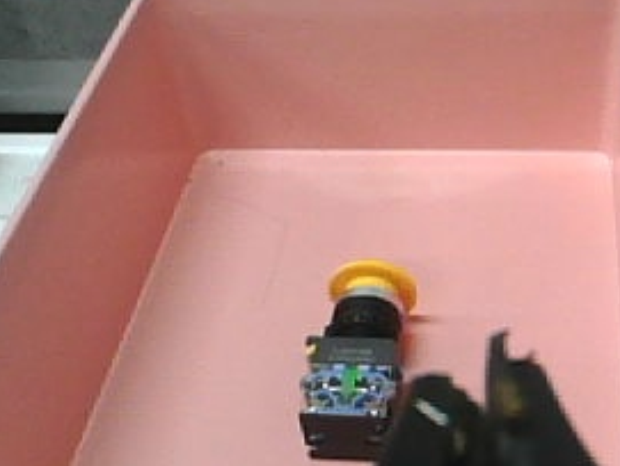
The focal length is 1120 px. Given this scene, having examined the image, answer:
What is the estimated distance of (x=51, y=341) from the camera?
455 mm

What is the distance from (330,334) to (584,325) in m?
0.113

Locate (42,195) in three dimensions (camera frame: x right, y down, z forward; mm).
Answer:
(-101, -15, 449)

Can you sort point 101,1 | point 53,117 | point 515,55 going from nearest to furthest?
point 515,55
point 101,1
point 53,117

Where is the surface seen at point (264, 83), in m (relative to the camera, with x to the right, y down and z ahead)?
(-0.023, -0.076, 0.572)

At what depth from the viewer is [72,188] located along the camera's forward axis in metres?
0.472

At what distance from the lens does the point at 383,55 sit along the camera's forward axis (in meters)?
0.549

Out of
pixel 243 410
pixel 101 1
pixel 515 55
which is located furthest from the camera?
pixel 101 1

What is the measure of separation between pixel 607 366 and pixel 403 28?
0.187 meters

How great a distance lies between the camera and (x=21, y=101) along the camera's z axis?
0.634 m

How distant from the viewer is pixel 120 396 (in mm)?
495

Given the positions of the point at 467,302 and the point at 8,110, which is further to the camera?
the point at 8,110

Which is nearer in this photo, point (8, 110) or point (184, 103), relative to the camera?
point (184, 103)

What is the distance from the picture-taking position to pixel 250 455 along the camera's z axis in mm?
463

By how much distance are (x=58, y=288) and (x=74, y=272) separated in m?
0.015

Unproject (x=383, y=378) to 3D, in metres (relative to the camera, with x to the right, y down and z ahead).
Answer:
(0.029, 0.056, 0.442)

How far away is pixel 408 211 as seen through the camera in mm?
556

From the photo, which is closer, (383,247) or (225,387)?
(225,387)

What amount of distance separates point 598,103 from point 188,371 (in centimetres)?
23.4

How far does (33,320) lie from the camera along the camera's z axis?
1.447 feet

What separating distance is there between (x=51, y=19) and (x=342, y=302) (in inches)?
9.02

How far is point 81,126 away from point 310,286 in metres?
0.126

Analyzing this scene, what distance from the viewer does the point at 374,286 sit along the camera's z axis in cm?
47.4
